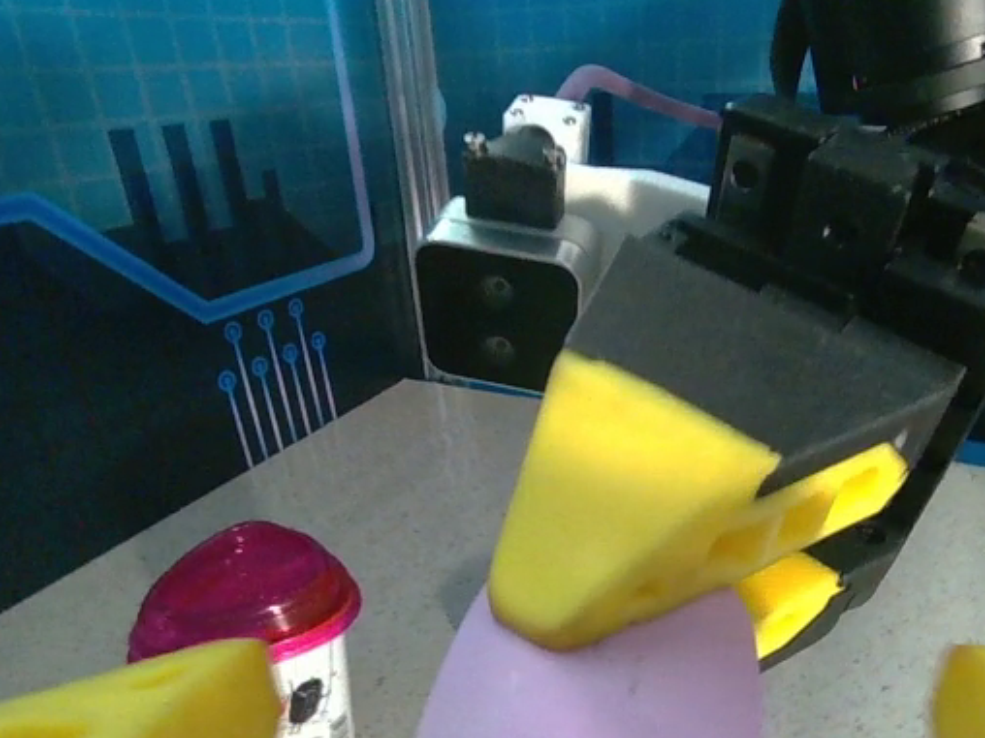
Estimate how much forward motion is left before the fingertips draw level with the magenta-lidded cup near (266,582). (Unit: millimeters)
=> 202 mm
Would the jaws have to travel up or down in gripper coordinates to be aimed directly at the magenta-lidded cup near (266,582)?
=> down
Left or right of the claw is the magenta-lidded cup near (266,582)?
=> left
